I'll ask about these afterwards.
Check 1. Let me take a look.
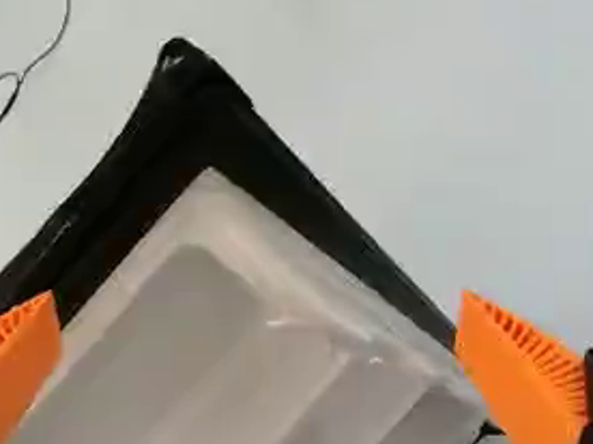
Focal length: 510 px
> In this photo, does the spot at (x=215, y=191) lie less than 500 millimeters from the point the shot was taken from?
Yes
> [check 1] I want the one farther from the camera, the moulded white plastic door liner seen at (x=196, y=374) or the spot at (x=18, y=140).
The spot at (x=18, y=140)
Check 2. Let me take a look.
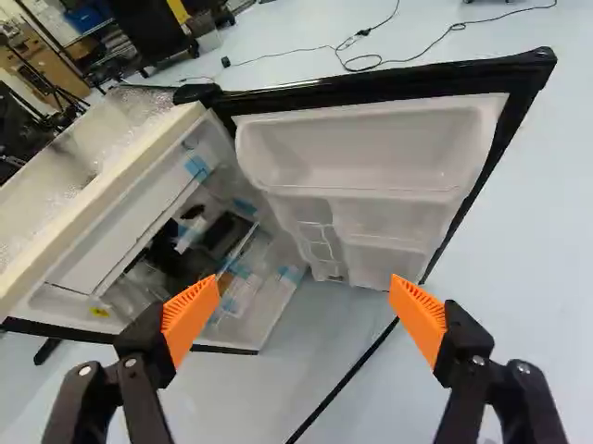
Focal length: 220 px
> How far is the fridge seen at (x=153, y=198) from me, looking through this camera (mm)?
453 millimeters
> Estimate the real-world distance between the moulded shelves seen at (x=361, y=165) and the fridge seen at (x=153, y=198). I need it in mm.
424 millimeters
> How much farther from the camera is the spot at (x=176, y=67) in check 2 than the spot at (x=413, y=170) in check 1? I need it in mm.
2091 millimeters
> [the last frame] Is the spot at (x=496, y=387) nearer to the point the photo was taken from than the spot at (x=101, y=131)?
Yes
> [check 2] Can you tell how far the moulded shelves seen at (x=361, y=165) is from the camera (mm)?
415 millimeters
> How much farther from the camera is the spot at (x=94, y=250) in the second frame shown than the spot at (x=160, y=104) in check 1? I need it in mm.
190 millimeters
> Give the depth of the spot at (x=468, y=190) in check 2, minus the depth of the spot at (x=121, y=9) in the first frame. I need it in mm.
-1452 millimeters
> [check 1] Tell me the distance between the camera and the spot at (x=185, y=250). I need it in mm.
234 millimeters
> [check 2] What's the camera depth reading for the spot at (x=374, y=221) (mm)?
510 millimeters
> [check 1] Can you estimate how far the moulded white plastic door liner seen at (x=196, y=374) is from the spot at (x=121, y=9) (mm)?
1785 millimeters
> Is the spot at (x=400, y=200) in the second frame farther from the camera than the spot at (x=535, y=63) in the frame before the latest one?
No
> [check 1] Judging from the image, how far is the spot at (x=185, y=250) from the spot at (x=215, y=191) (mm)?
31 millimeters
